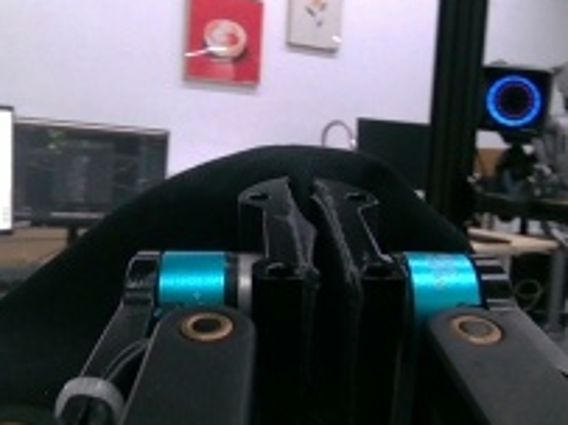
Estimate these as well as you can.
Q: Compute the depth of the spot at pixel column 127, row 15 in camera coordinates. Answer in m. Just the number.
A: 3.129
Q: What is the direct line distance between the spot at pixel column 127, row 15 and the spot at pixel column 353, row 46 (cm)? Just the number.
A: 156.2
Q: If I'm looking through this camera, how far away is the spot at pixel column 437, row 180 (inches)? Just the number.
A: 54.1
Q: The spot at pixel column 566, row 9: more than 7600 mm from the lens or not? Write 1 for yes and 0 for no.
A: 0
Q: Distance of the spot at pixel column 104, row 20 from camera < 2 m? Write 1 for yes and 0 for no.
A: 0
